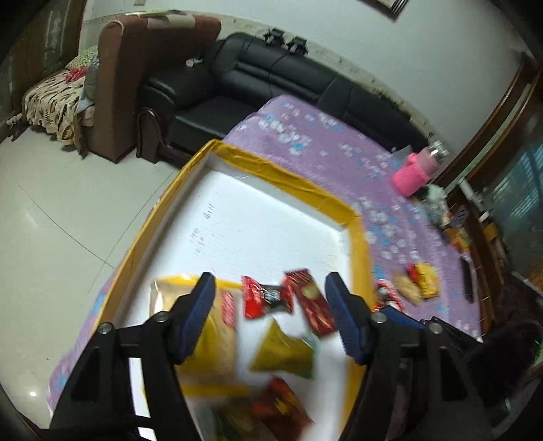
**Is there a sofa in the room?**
Yes, there is a black sofa in the background.

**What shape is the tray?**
The tray is rectangular.

**depth check: the point at (366, 200) vs the point at (428, 244), which is farther
Return JSON.**
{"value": "point at (428, 244)"}

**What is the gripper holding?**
Nothing.

